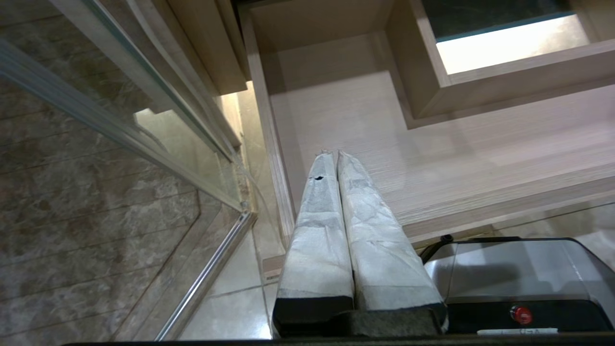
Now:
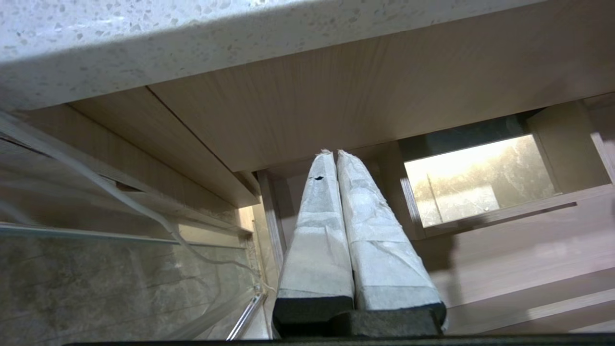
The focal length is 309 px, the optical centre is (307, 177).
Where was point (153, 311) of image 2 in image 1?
[122, 234]
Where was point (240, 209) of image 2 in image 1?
[227, 97]
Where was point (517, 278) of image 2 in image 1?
[562, 167]
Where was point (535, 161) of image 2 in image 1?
[575, 38]
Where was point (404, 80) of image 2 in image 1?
out of view
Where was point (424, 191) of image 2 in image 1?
hidden
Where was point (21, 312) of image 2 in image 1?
out of view
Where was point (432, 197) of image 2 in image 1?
hidden
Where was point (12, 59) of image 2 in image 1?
out of view
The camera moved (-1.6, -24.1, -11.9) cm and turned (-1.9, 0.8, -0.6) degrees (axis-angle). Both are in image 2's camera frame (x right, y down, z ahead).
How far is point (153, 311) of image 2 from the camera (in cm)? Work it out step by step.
In image 1: (122, 234)
Lens distortion: small
Corrected for the turn = (122, 234) rotated by (1.9, -0.8, 0.6) degrees = (117, 222)
Parallax in y = 222 − 311 = -89 px
Pixels from centre = 222 − 177 = 45 px
Depth = (focal length × move down − pixels from centre × move ahead) / parallax = (309 × (-24.1) − 45 × (-11.9)) / (-89) = (-7446.9 − (-535.5)) / (-89) = -6911.4 / (-89) = 77.7 cm
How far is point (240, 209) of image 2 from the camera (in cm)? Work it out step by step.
In image 1: (227, 97)
Lens distortion: small
Corrected for the turn = (227, 97) rotated by (1.9, -0.8, 0.6) degrees = (223, 85)
Parallax in y = 85 − 209 = -124 px
Pixels from centre = 85 − 177 = -92 px
Depth = (focal length × move down − pixels from centre × move ahead) / parallax = (309 × (-24.1) − (-92) × (-11.9)) / (-124) = (-7446.9 − 1094.8) / (-124) = -8541.7 / (-124) = 68.9 cm
